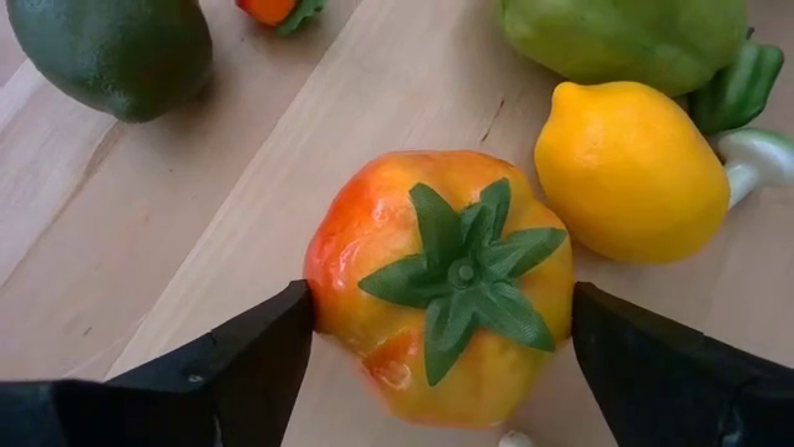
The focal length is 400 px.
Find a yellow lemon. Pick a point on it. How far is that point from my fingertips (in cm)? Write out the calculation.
Where the fingertips would meet: at (438, 298), depth ≈ 11.0 cm
Yellow lemon: at (633, 178), depth ≈ 12.3 cm
Forward = object depth − fingertip depth = 12.3 − 11.0 = 1.3 cm
Right of the fingertips ≈ 6.2 cm
Down from the fingertips ≈ -3.4 cm
Distance = √(forward² + right² + down²) = √(1.3² + 6.2² + (-3.4)²) = 7.2 cm
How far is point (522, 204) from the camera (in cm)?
10.4
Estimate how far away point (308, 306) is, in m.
0.097
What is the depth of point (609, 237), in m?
0.133
